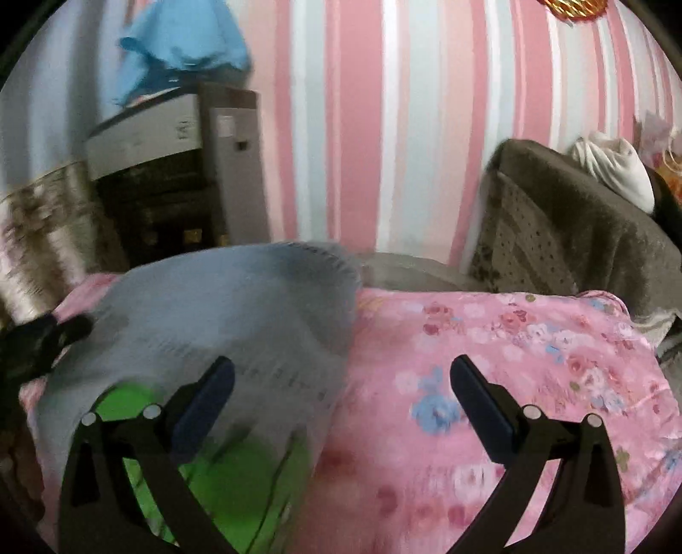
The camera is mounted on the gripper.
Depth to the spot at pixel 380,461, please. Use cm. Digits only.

15.1

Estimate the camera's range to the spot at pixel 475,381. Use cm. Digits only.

8.3

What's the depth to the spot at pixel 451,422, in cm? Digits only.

17.3

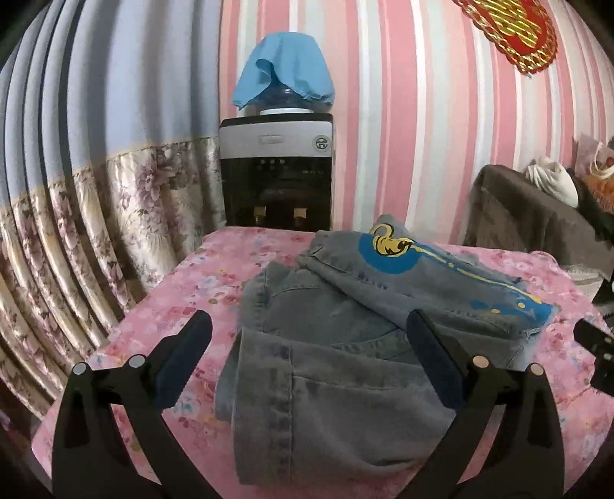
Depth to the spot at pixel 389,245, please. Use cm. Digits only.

34.5

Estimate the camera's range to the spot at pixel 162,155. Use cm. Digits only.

55.3

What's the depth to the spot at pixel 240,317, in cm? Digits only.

31.8

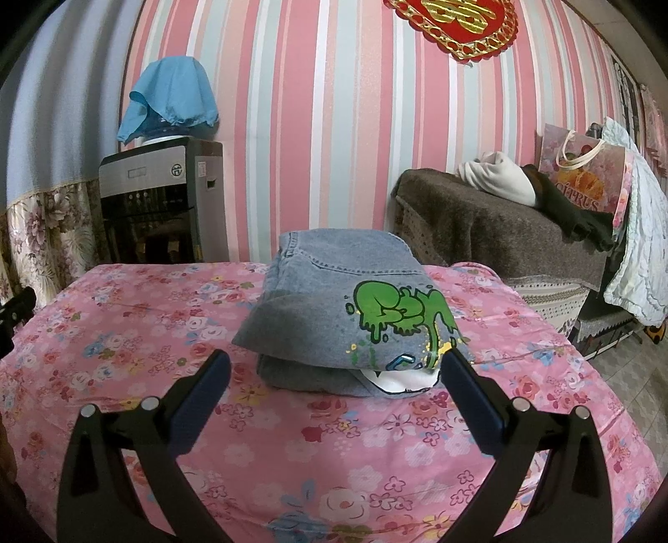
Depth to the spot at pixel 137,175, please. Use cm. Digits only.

52.1

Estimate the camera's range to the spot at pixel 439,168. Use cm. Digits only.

89.1

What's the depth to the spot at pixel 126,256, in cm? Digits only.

65.1

